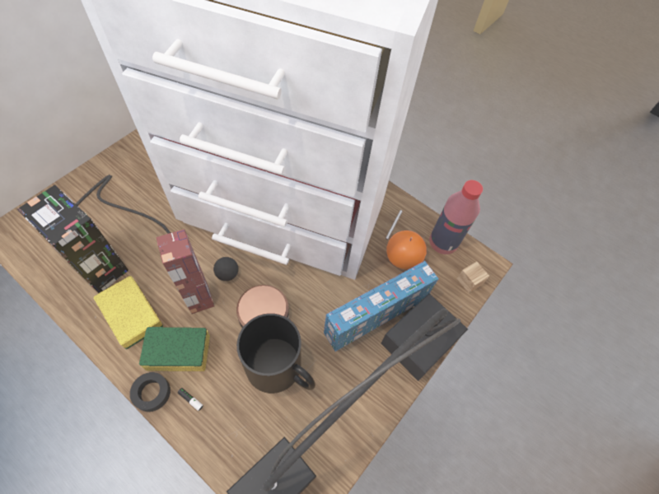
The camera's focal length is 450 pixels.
Depth comparison between the cube seen at (473, 277) and the battery seen at (190, 398): which is farther?
That's the cube.

Which is at a greater distance from the camera, the spot at (376, 318) or the spot at (488, 367)?
The spot at (488, 367) is farther.

How far is the spot at (567, 53) from where the picture was taken?
Close to 2244 mm.

Estimate depth: the spot at (398, 375).
Estimated at 723 mm.

